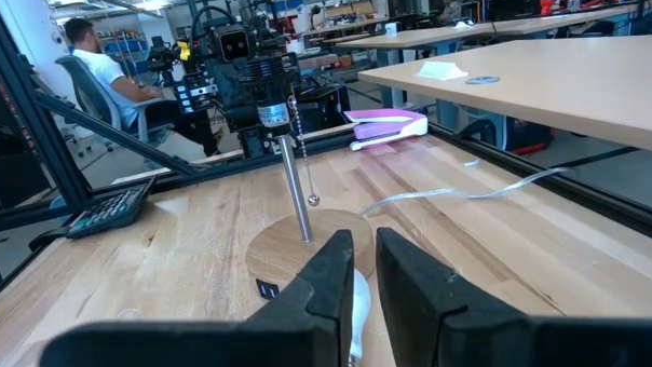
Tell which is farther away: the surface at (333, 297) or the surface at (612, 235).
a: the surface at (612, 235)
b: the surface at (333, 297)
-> a: the surface at (612, 235)
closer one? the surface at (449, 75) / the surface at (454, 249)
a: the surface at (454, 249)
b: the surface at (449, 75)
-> a: the surface at (454, 249)
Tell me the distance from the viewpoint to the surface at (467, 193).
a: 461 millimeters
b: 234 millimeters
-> a: 461 millimeters
